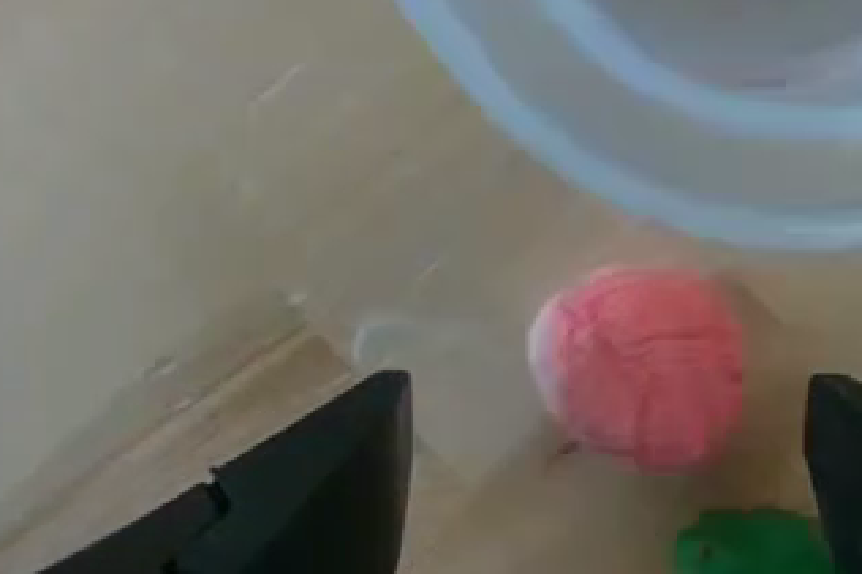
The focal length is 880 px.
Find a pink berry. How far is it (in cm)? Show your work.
Pixel: (637, 357)
Edge pixels: (531, 369), (746, 369)
Size in the image = 746 - 531 = 215 px
Actual size ~ 2.9 cm
Depth = focal length * actual size / size in the image = 880 * 2.9 / 215 = 11.9 cm
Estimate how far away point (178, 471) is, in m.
0.128
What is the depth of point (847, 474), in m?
0.094
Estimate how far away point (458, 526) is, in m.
0.132
